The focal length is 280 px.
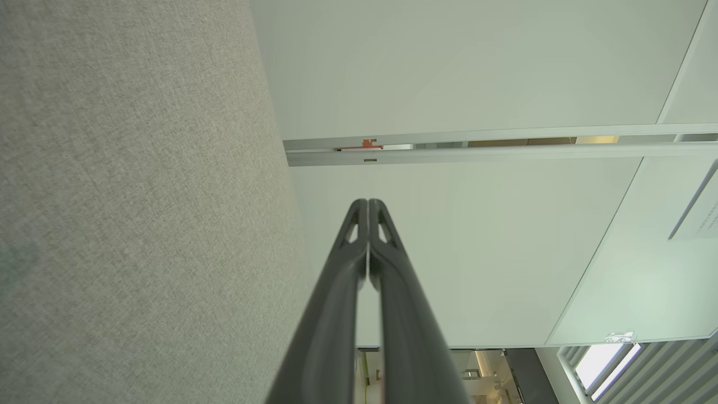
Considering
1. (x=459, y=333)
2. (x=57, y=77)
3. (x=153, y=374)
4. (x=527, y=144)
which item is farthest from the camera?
(x=459, y=333)

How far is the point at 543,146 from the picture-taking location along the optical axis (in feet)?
2.173

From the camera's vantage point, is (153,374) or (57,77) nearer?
(57,77)

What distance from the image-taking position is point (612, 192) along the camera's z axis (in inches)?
28.48

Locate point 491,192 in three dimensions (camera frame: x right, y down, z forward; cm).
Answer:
(36.6, -0.4, 74.9)

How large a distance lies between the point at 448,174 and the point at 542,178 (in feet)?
0.810

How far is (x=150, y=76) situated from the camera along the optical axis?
17.2cm

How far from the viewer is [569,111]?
0.633 m

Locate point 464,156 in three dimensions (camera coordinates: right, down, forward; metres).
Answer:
(0.271, -0.096, 0.699)

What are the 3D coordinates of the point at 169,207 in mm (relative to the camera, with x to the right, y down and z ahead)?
(-130, 10, 186)

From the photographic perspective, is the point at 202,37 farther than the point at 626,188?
No

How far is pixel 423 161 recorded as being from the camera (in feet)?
2.399

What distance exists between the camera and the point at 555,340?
3.394ft

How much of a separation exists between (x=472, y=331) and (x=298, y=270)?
903 millimetres

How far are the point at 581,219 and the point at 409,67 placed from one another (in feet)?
2.153

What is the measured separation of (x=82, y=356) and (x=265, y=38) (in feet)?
2.157

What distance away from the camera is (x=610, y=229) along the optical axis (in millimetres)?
769

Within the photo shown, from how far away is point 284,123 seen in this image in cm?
71.2

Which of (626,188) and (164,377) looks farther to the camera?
(626,188)

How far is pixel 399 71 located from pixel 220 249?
1.828ft

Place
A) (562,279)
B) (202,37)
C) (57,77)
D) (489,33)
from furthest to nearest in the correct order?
1. (562,279)
2. (489,33)
3. (202,37)
4. (57,77)

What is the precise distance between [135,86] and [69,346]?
145 millimetres

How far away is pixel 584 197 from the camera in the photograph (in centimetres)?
73.4
